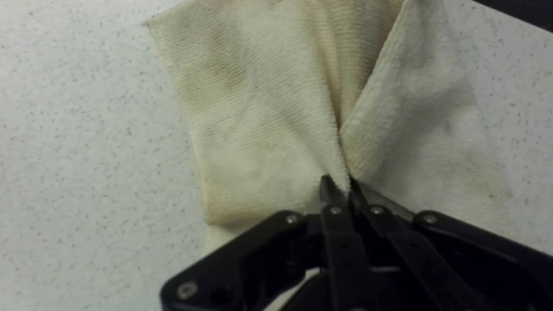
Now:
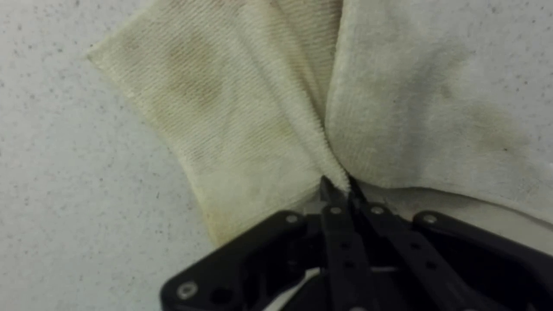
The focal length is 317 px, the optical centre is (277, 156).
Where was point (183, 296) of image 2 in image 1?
on the gripper
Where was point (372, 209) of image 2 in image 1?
on the gripper
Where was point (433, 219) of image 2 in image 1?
on the gripper
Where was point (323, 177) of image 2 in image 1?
moved
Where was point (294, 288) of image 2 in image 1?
on the gripper
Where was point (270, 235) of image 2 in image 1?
on the gripper
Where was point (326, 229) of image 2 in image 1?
on the gripper
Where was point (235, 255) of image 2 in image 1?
on the gripper
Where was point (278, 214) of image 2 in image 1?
on the gripper
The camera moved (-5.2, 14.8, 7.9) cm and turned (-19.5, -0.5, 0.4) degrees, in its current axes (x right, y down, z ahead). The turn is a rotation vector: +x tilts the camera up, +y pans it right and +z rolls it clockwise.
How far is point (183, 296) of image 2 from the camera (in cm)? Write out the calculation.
Match in image 1: it moves with the camera, so can't triangulate
Estimated depth ~ 8.3 cm
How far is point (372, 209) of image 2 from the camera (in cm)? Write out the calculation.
Match in image 1: it moves with the camera, so can't triangulate
Estimated depth ~ 12.8 cm
